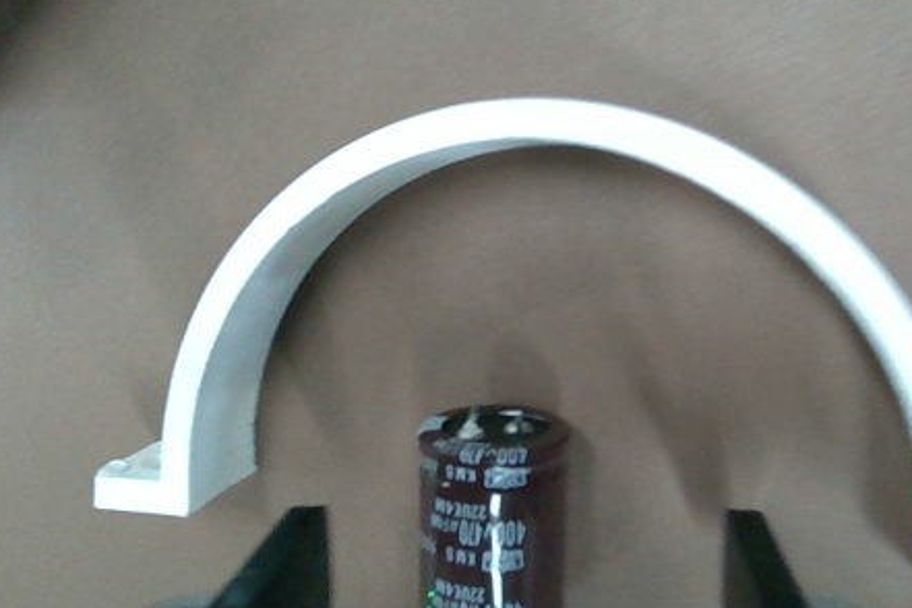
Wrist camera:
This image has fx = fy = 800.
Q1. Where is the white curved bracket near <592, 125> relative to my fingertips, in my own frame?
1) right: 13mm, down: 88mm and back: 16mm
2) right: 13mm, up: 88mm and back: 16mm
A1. 2

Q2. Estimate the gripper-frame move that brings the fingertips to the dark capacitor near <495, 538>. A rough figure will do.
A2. Left: 4mm, up: 13mm and back: 16mm.

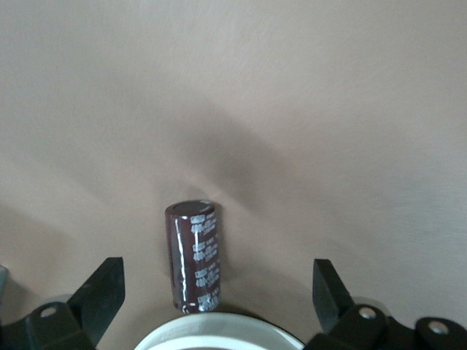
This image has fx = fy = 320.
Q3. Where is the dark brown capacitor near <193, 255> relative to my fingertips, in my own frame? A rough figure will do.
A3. Left: 15mm, up: 4mm and forward: 18mm.

